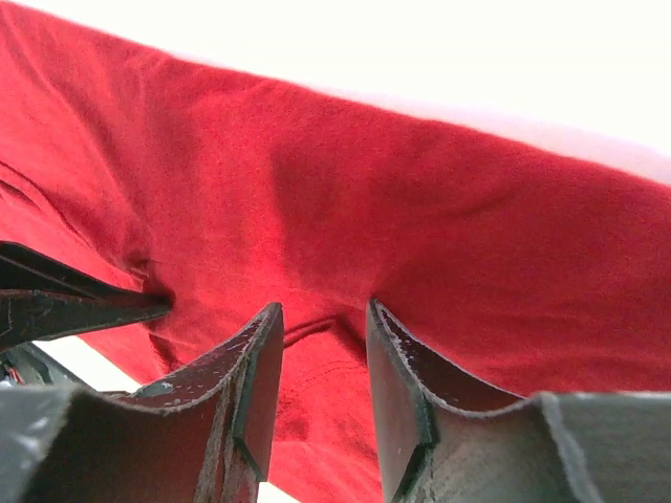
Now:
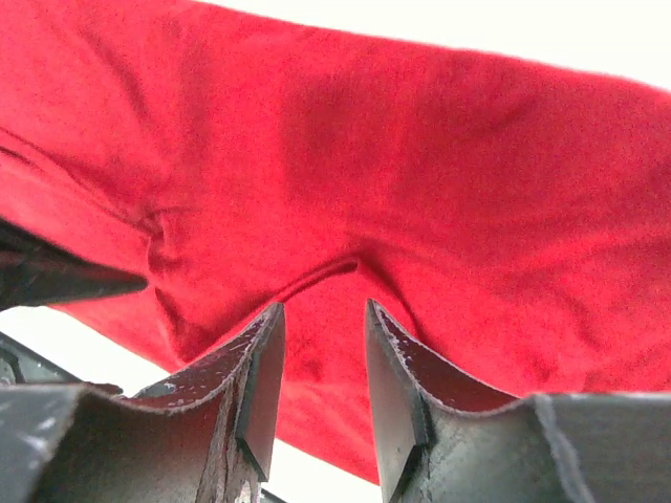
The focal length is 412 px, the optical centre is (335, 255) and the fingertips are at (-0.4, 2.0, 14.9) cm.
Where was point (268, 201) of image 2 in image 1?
[244, 262]
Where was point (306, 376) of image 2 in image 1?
[291, 436]
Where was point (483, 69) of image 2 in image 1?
[461, 145]
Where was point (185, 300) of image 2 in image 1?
[174, 343]
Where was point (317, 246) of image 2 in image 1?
[293, 307]
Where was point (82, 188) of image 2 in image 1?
[75, 230]
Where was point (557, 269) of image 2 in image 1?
[548, 372]
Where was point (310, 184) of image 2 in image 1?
[283, 249]
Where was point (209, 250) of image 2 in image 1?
[191, 302]
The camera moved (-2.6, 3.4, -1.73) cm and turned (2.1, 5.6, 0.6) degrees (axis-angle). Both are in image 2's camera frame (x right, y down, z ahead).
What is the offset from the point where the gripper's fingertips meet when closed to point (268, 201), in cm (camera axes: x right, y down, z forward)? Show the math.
Match in image 1: (244, 262)
Lens distortion: small
Corrected for the turn = (244, 262) rotated by (-2.1, -5.6, -0.6) degrees = (201, 279)
Parallax in y = 279 - 201 = 78 px
Pixels from centre = 279 - 255 = 24 px
Depth = (focal length * move down - pixels from centre * move ahead) / parallax = (412 * 3.4 - 24 * (-1.73)) / 78 = (1400.8 - (-41.52)) / 78 = 1442.32 / 78 = 18.5 cm
Right of the camera = (x - centre x) * depth / focal length = (268 - 335) * 18.5 / 412 = -3.0 cm
Down from the camera = (y - centre y) * depth / focal length = (201 - 255) * 18.5 / 412 = -2.4 cm
From the fingertips = (right, down, depth) - fingertips = (-3.0, -2.4, 18.5) - (-0.4, 2.0, 14.9) = (-2.6, -4.4, 3.6) cm
Would closing now pinch that exact spot? no
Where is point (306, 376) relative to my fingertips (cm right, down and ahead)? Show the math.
Match in image 1: (291, 436)
Lens distortion: small
Corrected for the turn = (291, 436) rotated by (-2.1, -5.6, -0.6) degrees = (251, 458)
Parallax in y = 458 - 376 = 82 px
Pixels from centre = 458 - 255 = 203 px
Depth = (focal length * move down - pixels from centre * move ahead) / parallax = (412 * 3.4 - 203 * (-1.73)) / 82 = (1400.8 - (-351.19)) / 82 = 1751.99 / 82 = 21.4 cm
Right of the camera = (x - centre x) * depth / focal length = (306 - 335) * 21.4 / 412 = -1.5 cm
Down from the camera = (y - centre y) * depth / focal length = (376 - 255) * 21.4 / 412 = 6.3 cm
From the fingertips = (right, down, depth) - fingertips = (-1.5, 6.3, 21.4) - (-0.4, 2.0, 14.9) = (-1.1, 4.3, 6.5) cm
Would closing now pinch that exact spot? no
